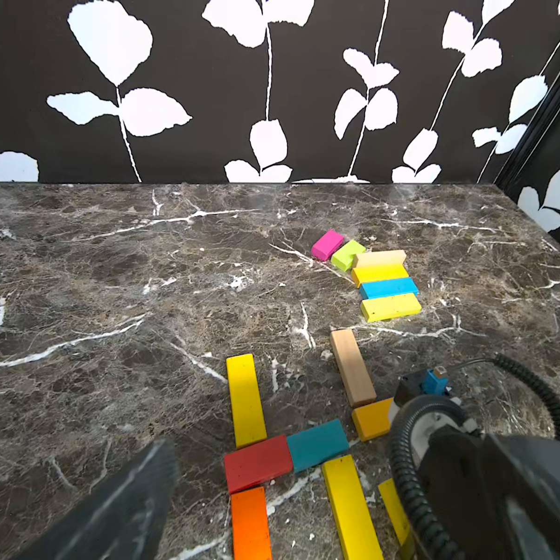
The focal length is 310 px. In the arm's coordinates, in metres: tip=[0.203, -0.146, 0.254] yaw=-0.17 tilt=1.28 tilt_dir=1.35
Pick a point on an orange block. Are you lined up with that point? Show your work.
Orange block: at (252, 535)
Going straight down, the gripper lands at: (265, 559)
Error right in the image ≈ -0.013 m
Error up in the image ≈ 0.013 m
Image right, in the arm's axes = (cos(yaw), sin(yaw)) = (cos(-0.17), sin(-0.17)) = (0.986, -0.169)
Image up, in the arm's axes = (-sin(yaw), cos(yaw)) = (0.169, 0.986)
Move = error right × image right + error up × image up = -0.013 × (0.986, -0.169) + 0.013 × (0.169, 0.986) = (-0.011, 0.015) m
Goal = tip + move = (0.203, -0.146) + (-0.011, 0.015) = (0.192, -0.131) m
Length of the move = √((-0.011)² + 0.015²) = 0.019 m
Lined up (within 0.02 m)? 0.019 < 0.02, so yes
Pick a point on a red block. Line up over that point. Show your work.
Red block: at (261, 461)
Going straight down, the gripper lands at: (265, 559)
Error right in the image ≈ -0.014 m
Error up in the image ≈ 0.064 m
Image right, in the arm's axes = (cos(yaw), sin(yaw)) = (cos(-0.17), sin(-0.17)) = (0.986, -0.169)
Image up, in the arm's axes = (-sin(yaw), cos(yaw)) = (0.169, 0.986)
Move = error right × image right + error up × image up = -0.014 × (0.986, -0.169) + 0.064 × (0.169, 0.986) = (-0.003, 0.065) m
Goal = tip + move = (0.203, -0.146) + (-0.003, 0.065) = (0.200, -0.081) m
Length of the move = √((-0.003)² + 0.065²) = 0.065 m
Lined up already (within 0.02 m)? 0.065 ≥ 0.02, so no
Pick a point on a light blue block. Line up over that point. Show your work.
Light blue block: at (314, 446)
Going straight down, the gripper lands at: (265, 559)
Error right in the image ≈ 0.036 m
Error up in the image ≈ 0.079 m
Image right, in the arm's axes = (cos(yaw), sin(yaw)) = (cos(-0.17), sin(-0.17)) = (0.986, -0.169)
Image up, in the arm's axes = (-sin(yaw), cos(yaw)) = (0.169, 0.986)
Move = error right × image right + error up × image up = 0.036 × (0.986, -0.169) + 0.079 × (0.169, 0.986) = (0.049, 0.072) m
Goal = tip + move = (0.203, -0.146) + (0.049, 0.072) = (0.252, -0.074) m
Length of the move = √(0.049² + 0.072²) = 0.087 m
Lined up already (within 0.02 m)? 0.087 ≥ 0.02, so no
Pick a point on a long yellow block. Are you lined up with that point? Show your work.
Long yellow block: at (339, 467)
Going straight down, the gripper lands at: (265, 559)
Error right in the image ≈ 0.061 m
Error up in the image ≈ 0.063 m
Image right, in the arm's axes = (cos(yaw), sin(yaw)) = (cos(-0.17), sin(-0.17)) = (0.986, -0.169)
Image up, in the arm's axes = (-sin(yaw), cos(yaw)) = (0.169, 0.986)
Move = error right × image right + error up × image up = 0.061 × (0.986, -0.169) + 0.063 × (0.169, 0.986) = (0.071, 0.052) m
Goal = tip + move = (0.203, -0.146) + (0.071, 0.052) = (0.274, -0.094) m
Length of the move = √(0.071² + 0.052²) = 0.088 m
Lined up (within 0.02 m)? 0.088 ≥ 0.02, so no
